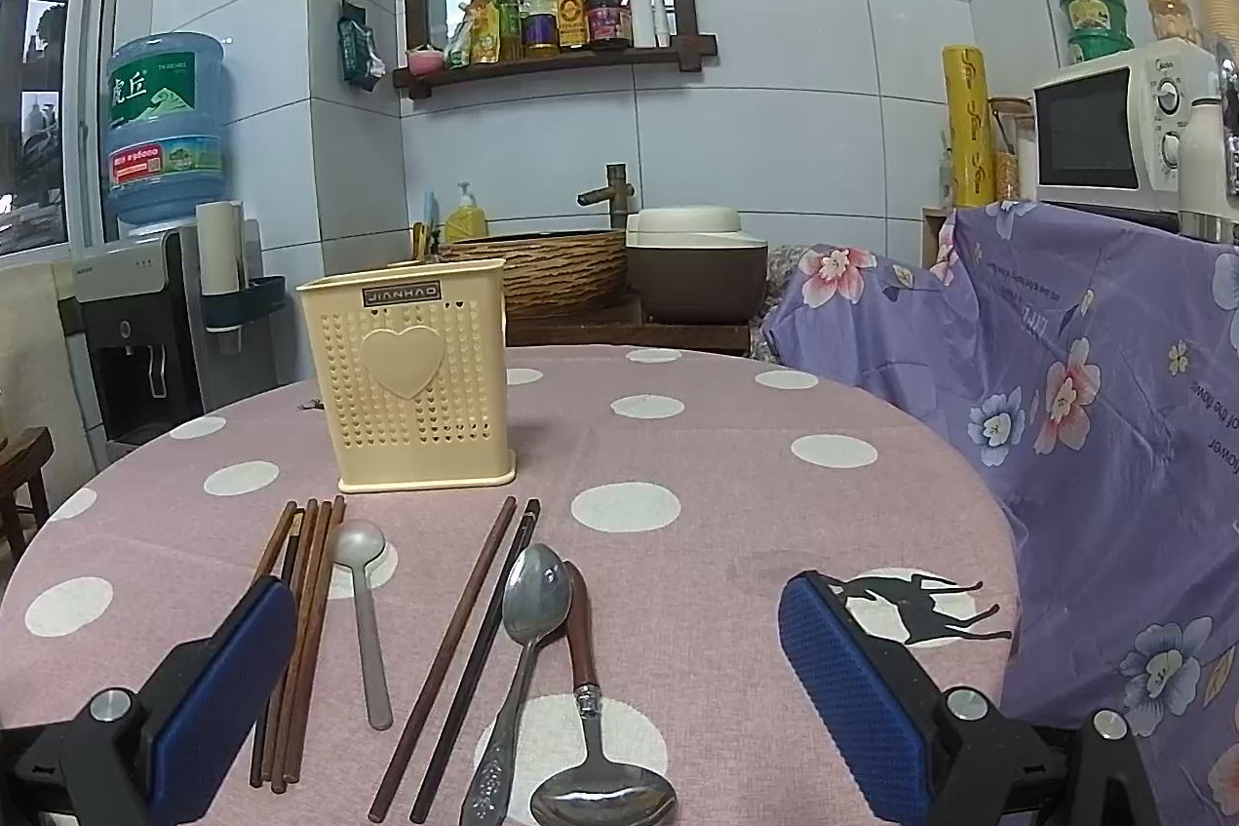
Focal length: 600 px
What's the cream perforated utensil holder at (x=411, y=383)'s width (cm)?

13.2 cm

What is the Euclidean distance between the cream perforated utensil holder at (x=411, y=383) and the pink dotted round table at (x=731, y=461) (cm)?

24.0 cm

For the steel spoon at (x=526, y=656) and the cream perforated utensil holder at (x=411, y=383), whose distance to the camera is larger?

the cream perforated utensil holder

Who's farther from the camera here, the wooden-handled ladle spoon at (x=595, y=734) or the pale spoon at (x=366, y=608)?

the pale spoon

